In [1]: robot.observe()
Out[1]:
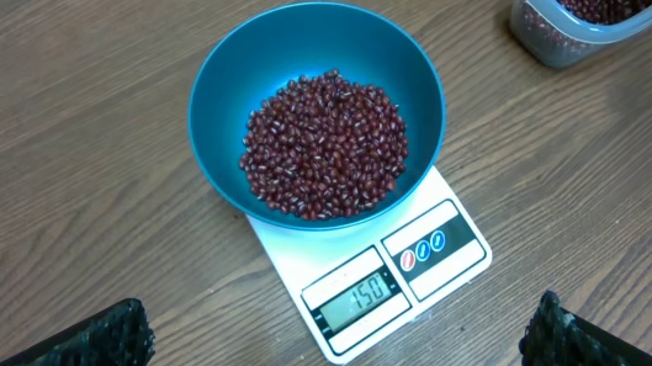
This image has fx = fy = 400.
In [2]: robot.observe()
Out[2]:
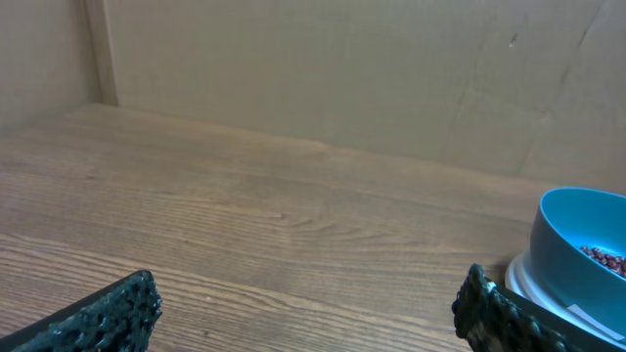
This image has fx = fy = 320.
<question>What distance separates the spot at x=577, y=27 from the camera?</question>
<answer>0.485 m</answer>
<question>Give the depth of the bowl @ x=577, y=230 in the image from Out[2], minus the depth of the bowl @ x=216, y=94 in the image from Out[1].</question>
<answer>0.058 m</answer>
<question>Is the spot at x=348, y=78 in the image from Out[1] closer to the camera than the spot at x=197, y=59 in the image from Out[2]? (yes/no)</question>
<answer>yes</answer>
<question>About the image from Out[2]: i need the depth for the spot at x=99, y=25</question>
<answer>0.607 m</answer>
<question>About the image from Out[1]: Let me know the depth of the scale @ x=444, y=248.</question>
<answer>0.314 m</answer>
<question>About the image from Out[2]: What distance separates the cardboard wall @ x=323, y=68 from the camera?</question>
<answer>0.574 m</answer>
